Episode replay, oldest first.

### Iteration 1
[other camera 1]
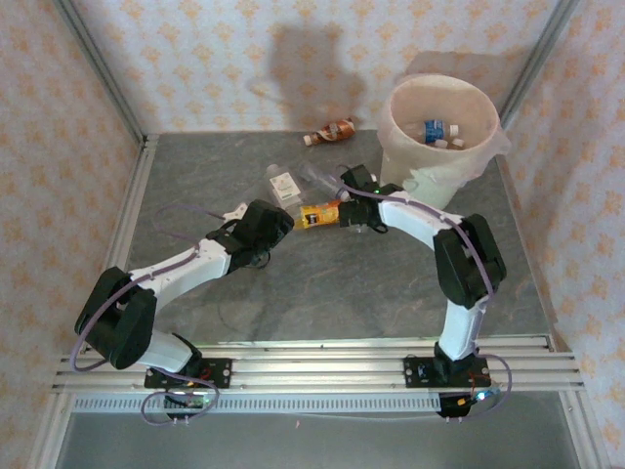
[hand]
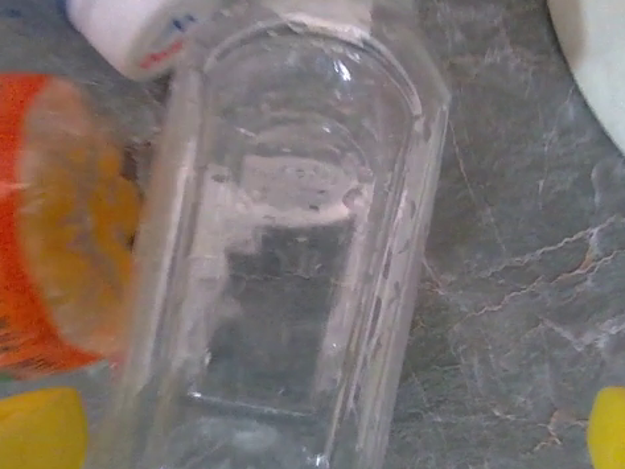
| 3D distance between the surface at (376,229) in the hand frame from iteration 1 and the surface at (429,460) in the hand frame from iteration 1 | 9 cm |

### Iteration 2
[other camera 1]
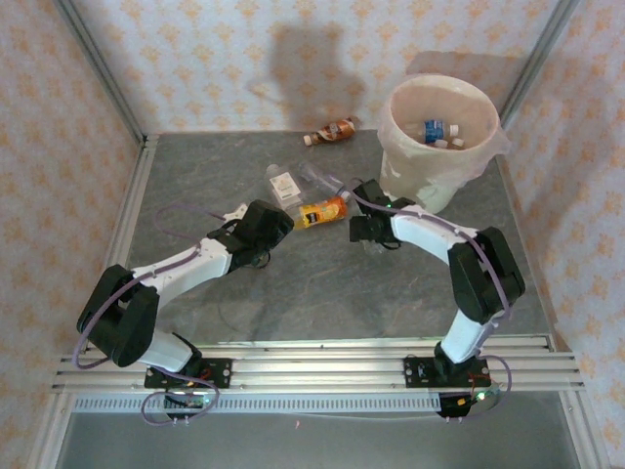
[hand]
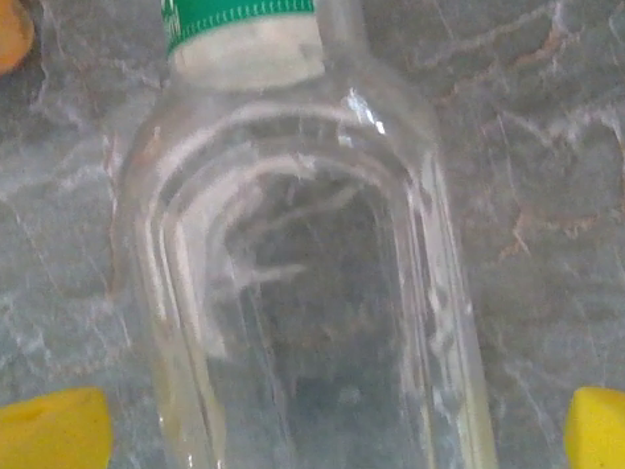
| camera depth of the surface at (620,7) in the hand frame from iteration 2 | 13 cm |
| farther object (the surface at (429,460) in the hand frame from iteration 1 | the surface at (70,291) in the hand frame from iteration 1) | the surface at (429,460) in the hand frame from iteration 1 |
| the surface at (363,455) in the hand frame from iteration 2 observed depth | 14 cm |
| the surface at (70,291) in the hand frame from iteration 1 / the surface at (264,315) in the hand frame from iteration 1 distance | 4 cm |
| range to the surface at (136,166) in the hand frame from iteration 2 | 14 cm |
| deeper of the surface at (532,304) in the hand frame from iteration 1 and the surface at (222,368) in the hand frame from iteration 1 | the surface at (532,304) in the hand frame from iteration 1 |
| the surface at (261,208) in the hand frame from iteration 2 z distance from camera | 13 cm |
